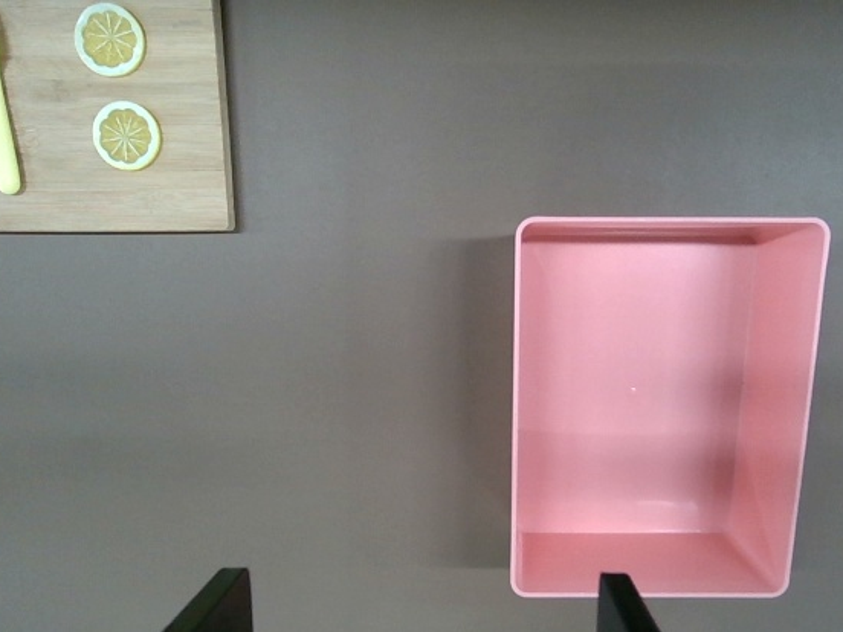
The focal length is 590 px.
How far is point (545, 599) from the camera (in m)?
0.619
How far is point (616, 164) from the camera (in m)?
0.532
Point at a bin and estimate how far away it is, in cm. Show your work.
Pixel: (782, 414)
Opposite edges: (514, 405), (808, 409)
Span in the image = √((808 − 514)² + (409 − 405)²) = 294 px
Actual span ≈ 25.3 cm
Depth = focal length × actual span / span in the image = 590 × 25.3 / 294 = 50.8 cm
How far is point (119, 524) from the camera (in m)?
0.608
